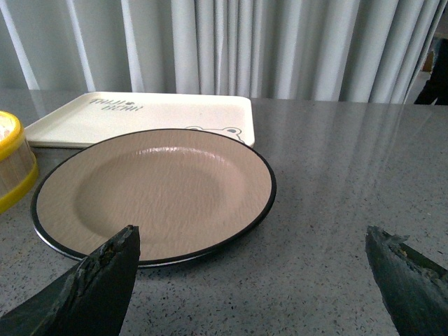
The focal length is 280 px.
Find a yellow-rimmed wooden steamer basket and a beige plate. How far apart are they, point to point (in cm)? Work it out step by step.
Yellow-rimmed wooden steamer basket: pixel (19, 171), depth ≈ 31.8 cm
Beige plate: pixel (194, 188), depth ≈ 30.4 cm
Gap in the image plane ≈ 20.5 cm
Depth gap = 31.8 - 30.4 = 1.4 cm
Total distance = sqrt(gap in the image plane^2 + depth gap^2) = sqrt(20.5^2 + 1.4^2) = 20.5 cm
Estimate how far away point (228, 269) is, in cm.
23.8
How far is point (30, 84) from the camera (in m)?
0.697
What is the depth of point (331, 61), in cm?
65.3
